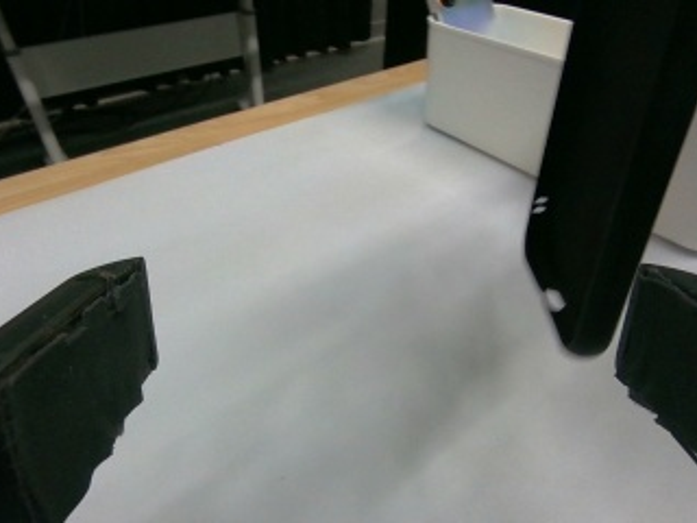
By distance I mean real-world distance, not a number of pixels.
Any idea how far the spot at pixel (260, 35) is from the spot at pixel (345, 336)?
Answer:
90.1 in.
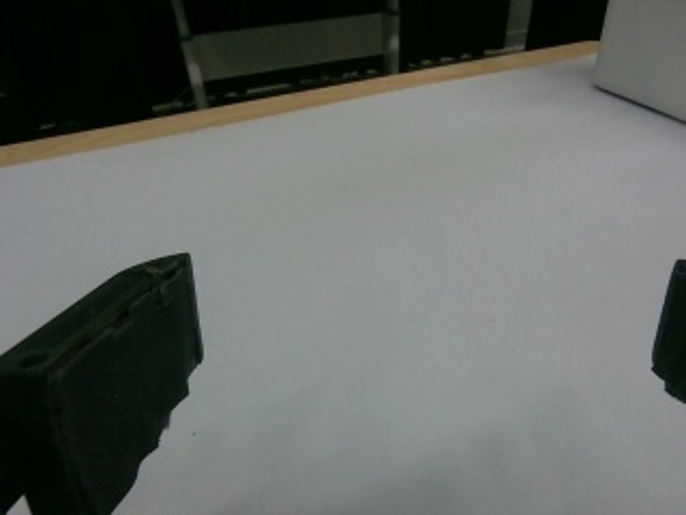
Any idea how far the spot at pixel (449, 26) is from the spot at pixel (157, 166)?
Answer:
93.9 in.
